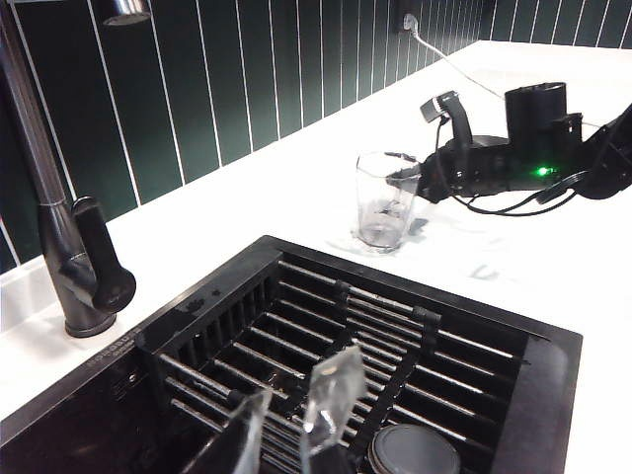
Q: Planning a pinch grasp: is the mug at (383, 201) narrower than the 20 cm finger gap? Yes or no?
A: yes
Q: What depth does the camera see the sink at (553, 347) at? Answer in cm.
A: 43.0 cm from the camera.
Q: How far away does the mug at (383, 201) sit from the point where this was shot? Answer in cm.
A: 54.2 cm.
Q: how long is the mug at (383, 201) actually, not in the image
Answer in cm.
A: Probably 12.4 cm.
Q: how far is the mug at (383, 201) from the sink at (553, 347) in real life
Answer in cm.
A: approx 23.7 cm
